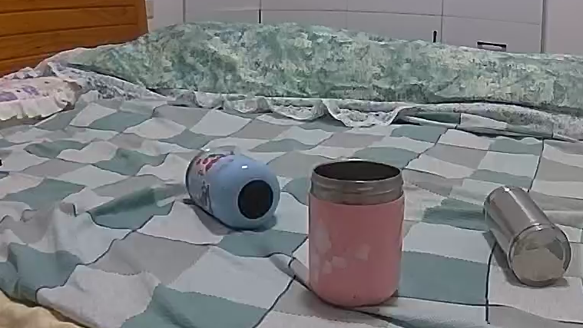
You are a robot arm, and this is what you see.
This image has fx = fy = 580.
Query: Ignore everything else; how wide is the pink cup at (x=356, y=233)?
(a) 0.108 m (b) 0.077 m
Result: (b)
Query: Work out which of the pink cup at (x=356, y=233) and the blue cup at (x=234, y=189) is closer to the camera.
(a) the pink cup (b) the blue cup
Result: (a)
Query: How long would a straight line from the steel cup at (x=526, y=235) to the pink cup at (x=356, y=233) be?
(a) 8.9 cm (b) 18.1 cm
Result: (b)
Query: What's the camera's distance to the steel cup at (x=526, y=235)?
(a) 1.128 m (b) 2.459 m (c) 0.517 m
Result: (c)
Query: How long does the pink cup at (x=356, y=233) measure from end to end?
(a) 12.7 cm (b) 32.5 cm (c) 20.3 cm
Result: (a)
